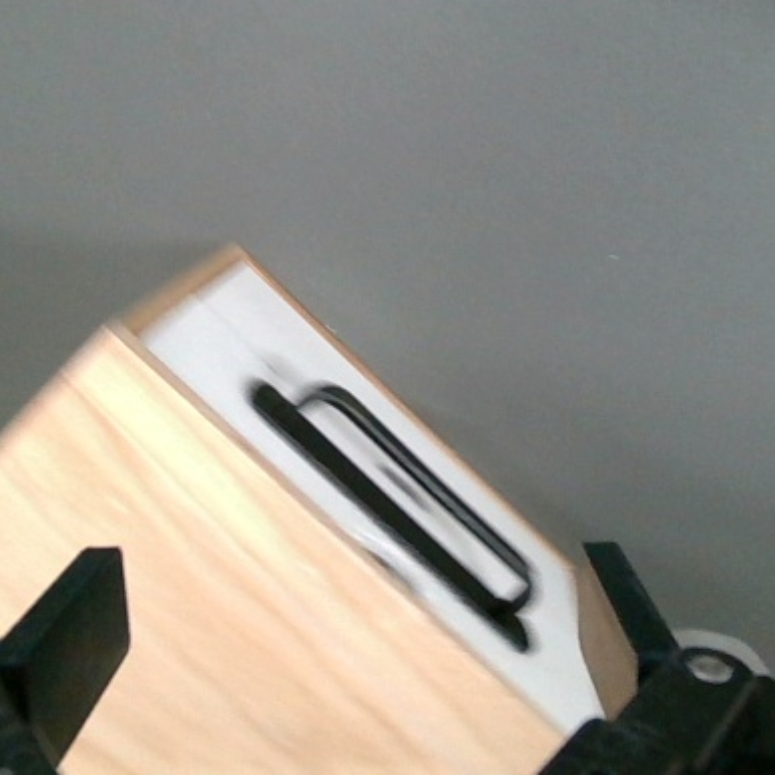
side-to-side offset of the black handle located at (274, 408) from fingertips
Answer in cm.
Answer:
left: 5.4
Would moving the gripper 12 centimeters in its pointing direction leave it still before the black handle located at (274, 408)? True or false?
Answer:
true
